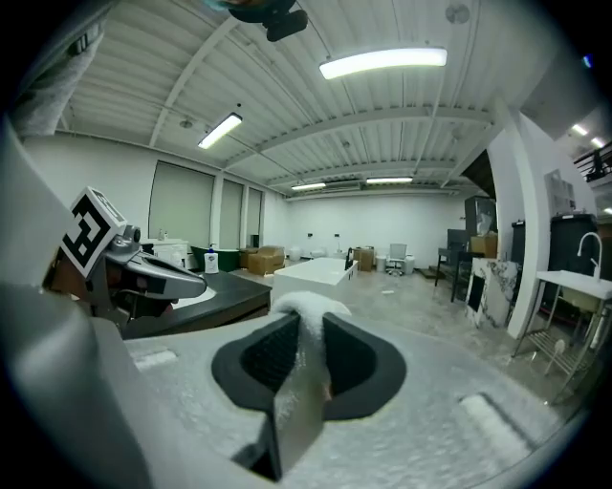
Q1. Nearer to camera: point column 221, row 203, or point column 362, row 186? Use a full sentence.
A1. Looking at point column 221, row 203 and point column 362, row 186, what sits nearer the lens is point column 221, row 203.

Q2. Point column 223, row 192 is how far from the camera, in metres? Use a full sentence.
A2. The distance between the camera and point column 223, row 192 comes out to 3.68 meters.

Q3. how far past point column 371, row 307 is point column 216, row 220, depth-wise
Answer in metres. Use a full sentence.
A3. From the camera, point column 216, row 220 is more distant than point column 371, row 307 by 1.56 meters.

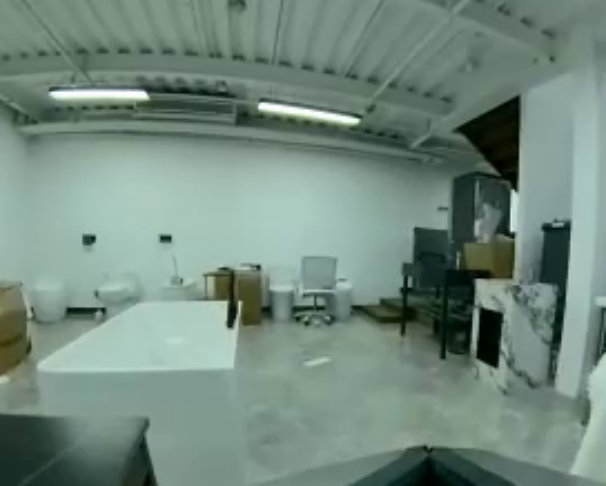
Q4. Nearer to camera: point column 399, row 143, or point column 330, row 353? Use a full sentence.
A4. Looking at point column 399, row 143 and point column 330, row 353, what sits nearer the lens is point column 330, row 353.

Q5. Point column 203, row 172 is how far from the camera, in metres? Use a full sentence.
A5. The distance between the camera and point column 203, row 172 comes out to 5.00 meters.

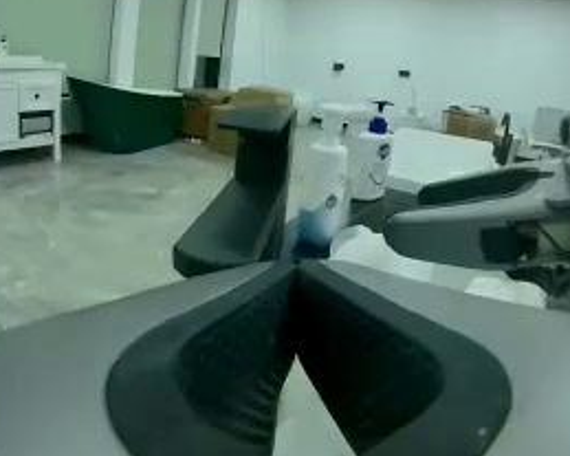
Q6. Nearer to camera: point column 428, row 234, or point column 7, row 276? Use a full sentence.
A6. Looking at point column 428, row 234 and point column 7, row 276, what sits nearer the lens is point column 428, row 234.

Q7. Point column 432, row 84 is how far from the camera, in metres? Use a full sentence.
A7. The distance between the camera and point column 432, row 84 comes out to 4.39 meters.

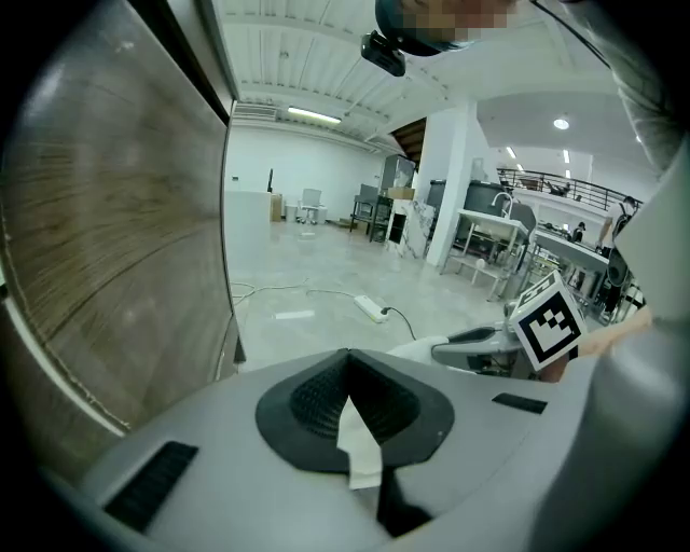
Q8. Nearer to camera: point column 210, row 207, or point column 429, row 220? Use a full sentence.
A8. Looking at point column 210, row 207 and point column 429, row 220, what sits nearer the lens is point column 210, row 207.

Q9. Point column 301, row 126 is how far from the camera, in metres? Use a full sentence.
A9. The distance between the camera and point column 301, row 126 comes out to 3.33 meters.

